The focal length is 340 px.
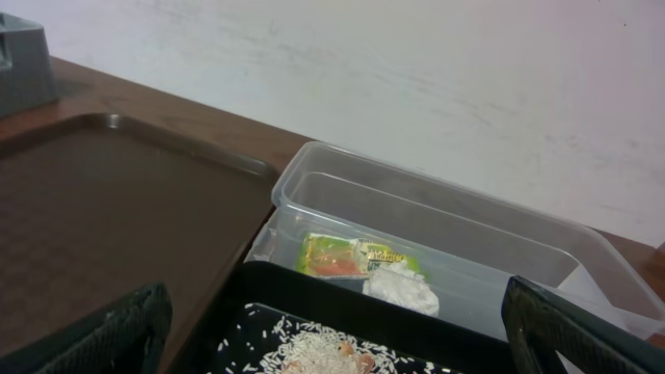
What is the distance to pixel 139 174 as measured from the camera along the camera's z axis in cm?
39.5

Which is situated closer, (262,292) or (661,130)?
(262,292)

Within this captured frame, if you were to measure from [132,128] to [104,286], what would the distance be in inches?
11.03

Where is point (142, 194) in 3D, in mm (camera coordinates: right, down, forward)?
(-204, 10, 366)

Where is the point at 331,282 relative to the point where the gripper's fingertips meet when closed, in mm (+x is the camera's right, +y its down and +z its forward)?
(2, 50, 202)

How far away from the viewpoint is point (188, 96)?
0.631 metres

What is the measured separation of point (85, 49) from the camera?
2.044 feet

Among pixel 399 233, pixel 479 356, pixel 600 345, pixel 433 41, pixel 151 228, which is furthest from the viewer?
pixel 433 41

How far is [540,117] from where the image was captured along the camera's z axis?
54.4 centimetres

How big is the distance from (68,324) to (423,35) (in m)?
0.545

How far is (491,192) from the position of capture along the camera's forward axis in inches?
24.25

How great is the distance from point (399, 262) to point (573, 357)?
213mm

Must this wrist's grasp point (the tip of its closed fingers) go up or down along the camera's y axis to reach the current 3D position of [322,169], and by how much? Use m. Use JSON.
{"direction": "up", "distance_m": 0.052}

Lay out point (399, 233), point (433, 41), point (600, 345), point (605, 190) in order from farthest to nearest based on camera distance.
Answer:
point (605, 190) → point (433, 41) → point (399, 233) → point (600, 345)

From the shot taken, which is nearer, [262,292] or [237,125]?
[262,292]

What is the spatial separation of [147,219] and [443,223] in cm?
31.1

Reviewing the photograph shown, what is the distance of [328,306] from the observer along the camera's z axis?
27.6 cm

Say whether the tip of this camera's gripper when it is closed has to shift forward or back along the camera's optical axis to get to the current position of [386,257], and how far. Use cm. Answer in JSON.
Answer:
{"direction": "forward", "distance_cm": 18.2}

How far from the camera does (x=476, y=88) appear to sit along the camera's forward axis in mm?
540

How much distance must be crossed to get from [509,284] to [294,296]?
0.697 ft

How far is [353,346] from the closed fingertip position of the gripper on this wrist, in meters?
0.203

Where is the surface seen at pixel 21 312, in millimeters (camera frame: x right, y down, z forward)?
(-212, 87, 230)

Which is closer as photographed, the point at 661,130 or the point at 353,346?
the point at 353,346

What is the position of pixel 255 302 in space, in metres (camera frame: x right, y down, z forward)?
(-0.063, 0.099, 0.283)

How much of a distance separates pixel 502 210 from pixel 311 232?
0.704 feet

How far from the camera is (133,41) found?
0.601 meters

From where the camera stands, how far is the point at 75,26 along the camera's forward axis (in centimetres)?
60.6
